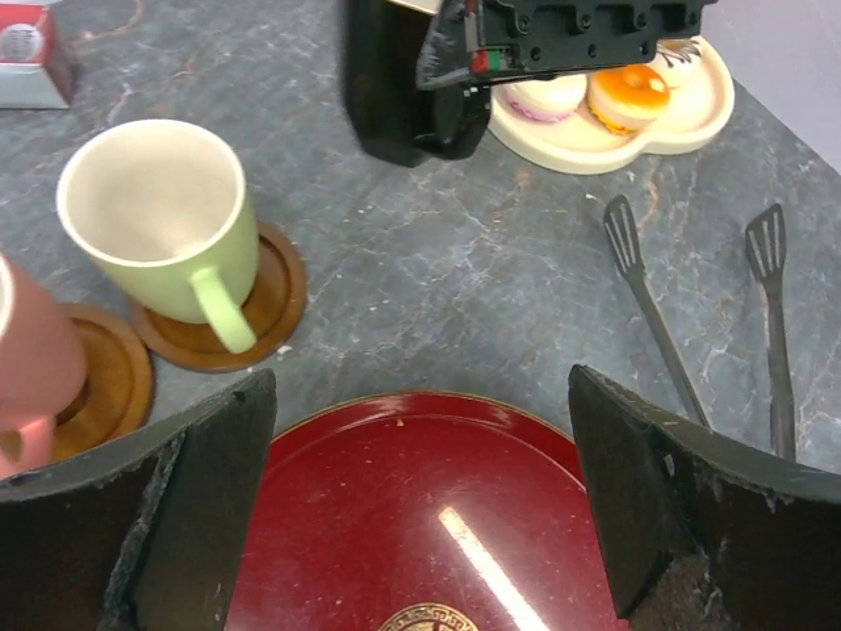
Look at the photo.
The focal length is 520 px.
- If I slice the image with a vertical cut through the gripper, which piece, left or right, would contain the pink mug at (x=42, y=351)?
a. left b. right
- a.
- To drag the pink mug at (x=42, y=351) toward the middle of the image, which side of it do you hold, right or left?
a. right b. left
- a.
